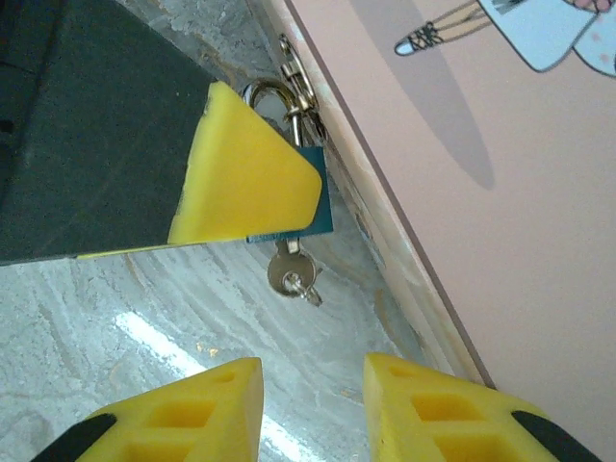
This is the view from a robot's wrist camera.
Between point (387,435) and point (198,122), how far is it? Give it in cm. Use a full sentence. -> Point (198,122) and point (387,435) sit about 7.1 centimeters from each other.
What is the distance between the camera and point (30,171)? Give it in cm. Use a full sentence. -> In this image, the depth of point (30,171) is roughly 7.0 centimeters.
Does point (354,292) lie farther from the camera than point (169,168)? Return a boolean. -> True
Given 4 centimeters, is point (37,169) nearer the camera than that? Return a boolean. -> False
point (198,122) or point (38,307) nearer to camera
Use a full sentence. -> Between point (198,122) and point (38,307), the lens is nearest to point (198,122).
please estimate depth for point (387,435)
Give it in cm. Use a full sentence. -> The depth of point (387,435) is 6.8 centimeters.
